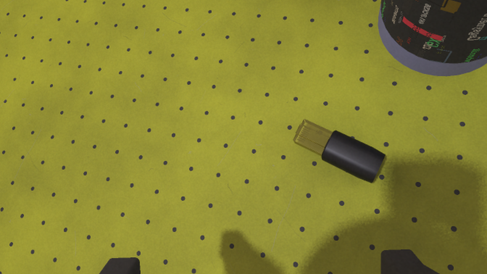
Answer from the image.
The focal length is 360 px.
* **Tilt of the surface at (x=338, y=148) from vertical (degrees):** 89°
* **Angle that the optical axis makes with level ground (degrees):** 70°
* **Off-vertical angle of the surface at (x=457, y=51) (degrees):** 0°
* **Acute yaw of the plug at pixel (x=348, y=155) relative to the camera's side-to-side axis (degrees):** 30°
